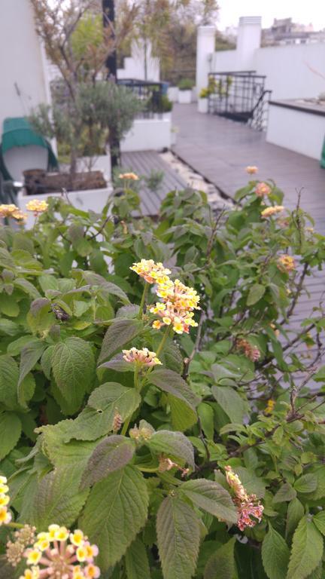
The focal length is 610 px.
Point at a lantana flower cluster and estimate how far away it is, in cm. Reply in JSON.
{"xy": [61, 556], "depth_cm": 35.1}
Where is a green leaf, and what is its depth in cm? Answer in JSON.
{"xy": [116, 513], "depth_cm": 36.8}
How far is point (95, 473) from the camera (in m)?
0.367
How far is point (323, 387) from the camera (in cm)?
45.6
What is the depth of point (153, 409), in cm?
42.5
